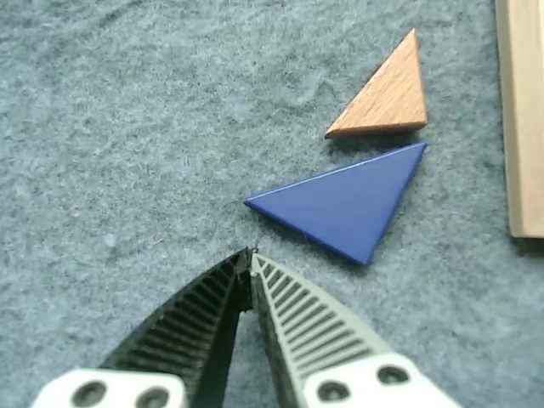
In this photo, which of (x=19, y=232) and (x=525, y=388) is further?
(x=19, y=232)

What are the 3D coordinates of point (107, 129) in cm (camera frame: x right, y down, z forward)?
(-6.5, -2.9, 15.1)

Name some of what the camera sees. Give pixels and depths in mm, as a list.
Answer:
- plain wooden triangle (387, 93): 131 mm
- dark blue triangle (341, 205): 129 mm

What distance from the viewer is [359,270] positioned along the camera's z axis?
13.3cm

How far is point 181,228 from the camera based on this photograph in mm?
143

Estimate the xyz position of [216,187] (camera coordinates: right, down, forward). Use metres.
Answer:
(-0.021, -0.006, 0.144)

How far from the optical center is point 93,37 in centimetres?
15.6

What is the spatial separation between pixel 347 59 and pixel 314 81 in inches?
0.57

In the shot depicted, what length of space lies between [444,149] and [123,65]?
0.126 meters

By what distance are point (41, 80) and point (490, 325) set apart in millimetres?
191

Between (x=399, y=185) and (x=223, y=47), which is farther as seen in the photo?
(x=223, y=47)

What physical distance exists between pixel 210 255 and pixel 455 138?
0.097m

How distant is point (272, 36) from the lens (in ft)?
0.484

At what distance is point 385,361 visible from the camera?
76 millimetres

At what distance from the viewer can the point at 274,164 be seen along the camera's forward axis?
14.2 cm

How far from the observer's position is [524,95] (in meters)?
0.132

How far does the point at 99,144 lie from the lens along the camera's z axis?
151 mm
